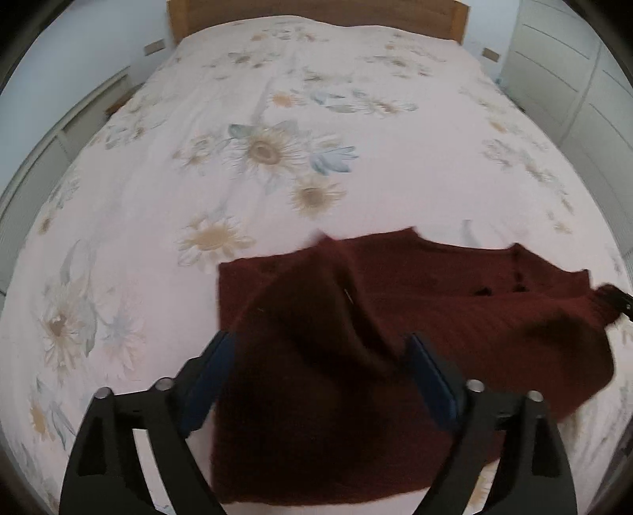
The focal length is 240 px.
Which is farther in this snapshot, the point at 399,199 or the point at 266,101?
the point at 266,101

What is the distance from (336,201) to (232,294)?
0.157 m

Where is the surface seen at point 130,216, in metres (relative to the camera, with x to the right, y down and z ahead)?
(-0.263, -0.067, 0.260)

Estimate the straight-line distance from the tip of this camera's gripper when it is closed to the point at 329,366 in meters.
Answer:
0.033

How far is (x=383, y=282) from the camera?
8.31 inches

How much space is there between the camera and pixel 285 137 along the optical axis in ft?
1.105

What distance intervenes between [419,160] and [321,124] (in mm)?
173

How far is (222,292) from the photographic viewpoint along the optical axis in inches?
7.61

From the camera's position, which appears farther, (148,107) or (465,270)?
(148,107)

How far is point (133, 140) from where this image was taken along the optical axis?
1.202 feet

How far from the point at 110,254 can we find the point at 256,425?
28.1cm

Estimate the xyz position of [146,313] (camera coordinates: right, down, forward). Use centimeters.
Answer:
(-17.9, 5.0, 20.3)

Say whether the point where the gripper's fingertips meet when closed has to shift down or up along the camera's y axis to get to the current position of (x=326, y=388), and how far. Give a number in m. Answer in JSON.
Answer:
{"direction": "down", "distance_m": 0.044}

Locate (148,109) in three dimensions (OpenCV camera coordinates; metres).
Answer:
(-0.481, -0.440, 0.451)

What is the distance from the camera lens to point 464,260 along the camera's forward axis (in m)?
0.230

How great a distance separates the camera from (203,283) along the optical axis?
0.222 m

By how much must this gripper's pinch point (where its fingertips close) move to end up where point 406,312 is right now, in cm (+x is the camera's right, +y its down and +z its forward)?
(7.1, 0.4, 5.5)

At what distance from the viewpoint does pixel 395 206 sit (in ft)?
0.891

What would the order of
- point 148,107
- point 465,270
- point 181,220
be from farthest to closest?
point 148,107
point 181,220
point 465,270

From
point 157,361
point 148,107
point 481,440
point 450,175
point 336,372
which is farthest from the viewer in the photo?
point 148,107

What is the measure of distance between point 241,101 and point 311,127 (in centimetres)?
20.4

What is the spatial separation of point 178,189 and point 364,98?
1.358 ft

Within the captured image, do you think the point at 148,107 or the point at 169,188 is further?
the point at 148,107

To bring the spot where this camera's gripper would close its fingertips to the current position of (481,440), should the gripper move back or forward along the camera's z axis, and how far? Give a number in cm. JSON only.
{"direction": "back", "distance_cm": 9.0}

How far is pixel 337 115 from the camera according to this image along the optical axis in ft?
1.246

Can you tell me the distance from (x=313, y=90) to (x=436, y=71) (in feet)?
2.050

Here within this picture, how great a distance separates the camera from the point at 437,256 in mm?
229
